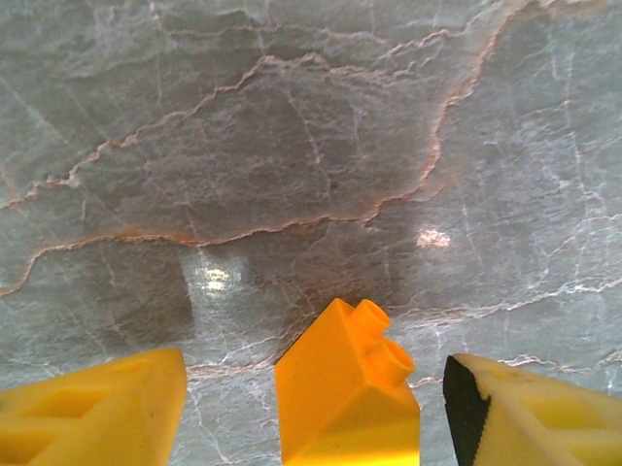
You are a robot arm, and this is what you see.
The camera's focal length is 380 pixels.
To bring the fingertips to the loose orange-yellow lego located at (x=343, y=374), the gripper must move 0.007 m right, 0.009 m up and 0.008 m back.
